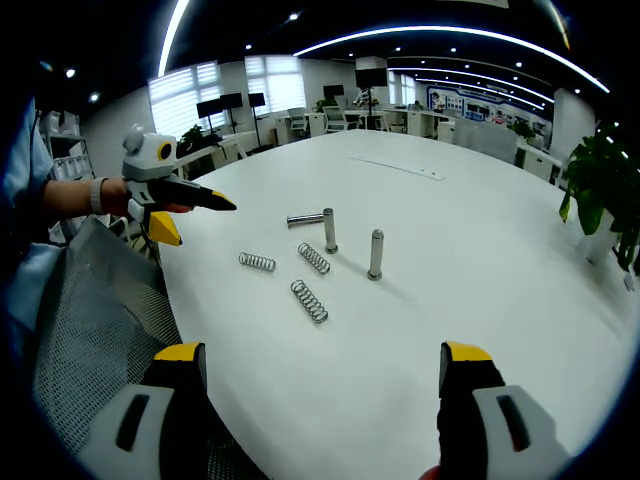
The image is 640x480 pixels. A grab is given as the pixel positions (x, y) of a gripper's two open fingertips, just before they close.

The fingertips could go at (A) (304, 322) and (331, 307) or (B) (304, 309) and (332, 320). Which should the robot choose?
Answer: A

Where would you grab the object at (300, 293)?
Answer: [[298, 279], [326, 330]]

